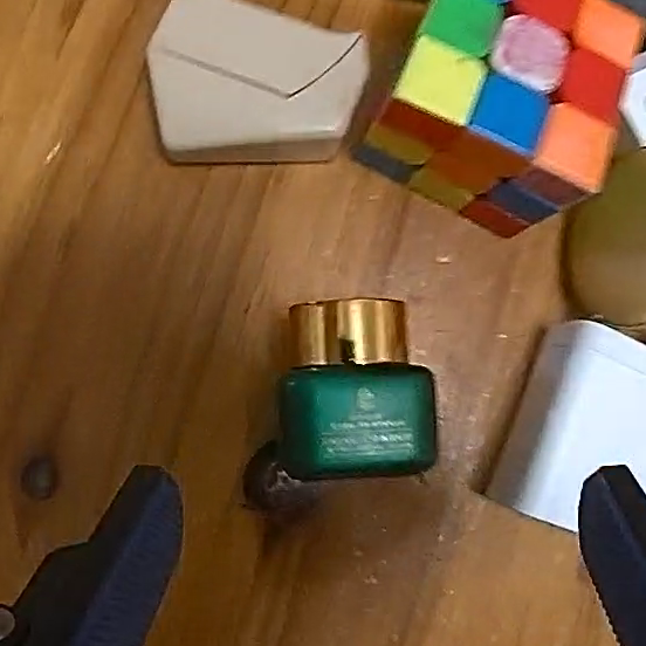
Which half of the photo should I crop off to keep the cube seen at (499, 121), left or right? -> left
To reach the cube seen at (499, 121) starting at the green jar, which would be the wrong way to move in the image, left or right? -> left
